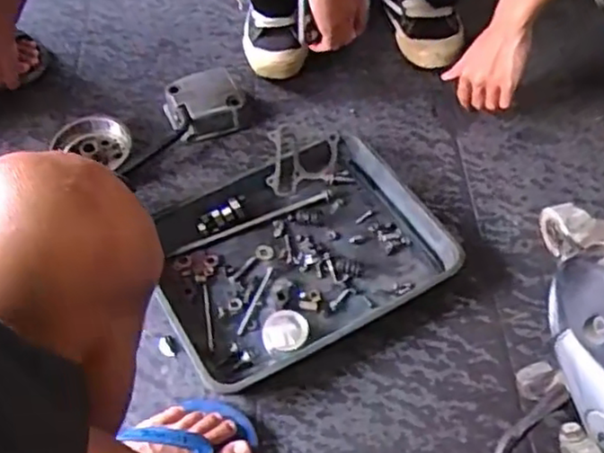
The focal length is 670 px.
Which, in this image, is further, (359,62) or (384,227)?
(359,62)

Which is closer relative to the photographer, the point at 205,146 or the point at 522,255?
the point at 522,255

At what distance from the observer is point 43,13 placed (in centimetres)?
120.1

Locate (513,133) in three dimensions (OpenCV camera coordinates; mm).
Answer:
(306, -134, 994)

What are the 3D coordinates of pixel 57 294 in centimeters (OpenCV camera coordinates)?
(-13.2, 3.7, 35.3)

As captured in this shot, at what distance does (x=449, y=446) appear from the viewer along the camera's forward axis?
0.73 m

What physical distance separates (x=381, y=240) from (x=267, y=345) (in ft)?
0.71

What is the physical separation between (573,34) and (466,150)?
287 mm

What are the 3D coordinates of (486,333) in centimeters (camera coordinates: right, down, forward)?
(22.2, 12.9, 81.7)

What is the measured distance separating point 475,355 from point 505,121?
15.08 inches

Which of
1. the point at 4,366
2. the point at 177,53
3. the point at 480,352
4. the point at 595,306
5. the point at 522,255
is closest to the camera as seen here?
the point at 4,366

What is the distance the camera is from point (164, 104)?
102.0 cm

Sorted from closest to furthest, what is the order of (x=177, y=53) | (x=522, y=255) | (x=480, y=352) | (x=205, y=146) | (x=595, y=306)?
(x=595, y=306)
(x=480, y=352)
(x=522, y=255)
(x=205, y=146)
(x=177, y=53)

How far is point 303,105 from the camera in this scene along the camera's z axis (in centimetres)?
103.7

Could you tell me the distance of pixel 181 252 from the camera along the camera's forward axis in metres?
0.87

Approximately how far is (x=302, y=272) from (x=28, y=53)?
63.3 centimetres

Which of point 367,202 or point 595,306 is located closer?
point 595,306

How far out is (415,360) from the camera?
79.1cm

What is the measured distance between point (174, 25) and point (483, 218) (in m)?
0.62

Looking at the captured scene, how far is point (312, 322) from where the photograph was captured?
81.3cm

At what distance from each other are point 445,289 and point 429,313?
38mm

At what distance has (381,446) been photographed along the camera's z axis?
73.6 cm

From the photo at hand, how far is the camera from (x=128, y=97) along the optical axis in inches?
41.23
